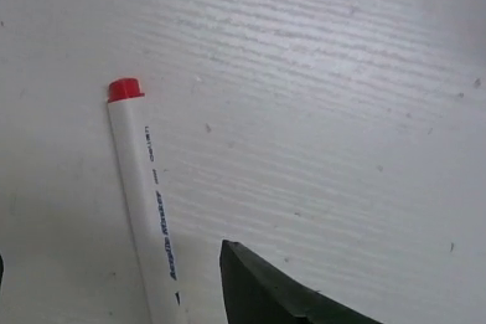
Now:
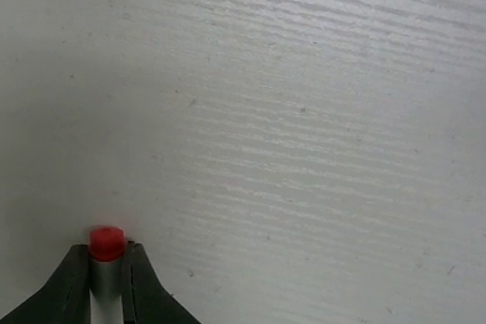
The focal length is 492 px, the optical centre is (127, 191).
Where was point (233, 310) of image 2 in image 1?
[245, 164]
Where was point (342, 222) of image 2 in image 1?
[339, 83]
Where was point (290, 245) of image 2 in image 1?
[295, 102]
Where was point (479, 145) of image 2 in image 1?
[449, 18]
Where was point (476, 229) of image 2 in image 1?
[450, 92]
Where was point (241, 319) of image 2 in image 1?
[252, 173]
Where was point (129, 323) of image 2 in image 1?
on the gripper
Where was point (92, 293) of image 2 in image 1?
on the gripper
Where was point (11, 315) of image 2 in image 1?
on the gripper
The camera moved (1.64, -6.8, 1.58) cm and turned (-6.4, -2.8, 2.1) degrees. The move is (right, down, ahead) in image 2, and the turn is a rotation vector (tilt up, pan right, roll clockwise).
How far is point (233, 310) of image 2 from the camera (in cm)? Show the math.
In image 1: (245, 164)
Lens distortion: small
Corrected for the turn = (245, 164) rotated by (6.4, 2.8, -2.1) degrees = (270, 103)
Shift in y = 103 - 310 = -207 px
Pixels from centre = 103 - 191 = -88 px
Depth = (focal length × move down - pixels from centre × move ahead) / shift = (492 × (-6.8) - (-88) × 1.58) / (-207) = (-3345.6 - (-139.04)) / (-207) = -3206.56 / (-207) = 15.5 cm
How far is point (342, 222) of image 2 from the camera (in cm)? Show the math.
In image 1: (339, 83)
Lens distortion: small
Corrected for the turn = (339, 83) rotated by (6.4, 2.8, -2.1) degrees = (370, 12)
Shift in y = 12 - 222 = -210 px
Pixels from centre = 12 - 191 = -179 px
Depth = (focal length × move down - pixels from centre × move ahead) / shift = (492 × (-6.8) - (-179) × 1.58) / (-210) = (-3345.6 - (-282.82)) / (-210) = -3062.78 / (-210) = 14.6 cm
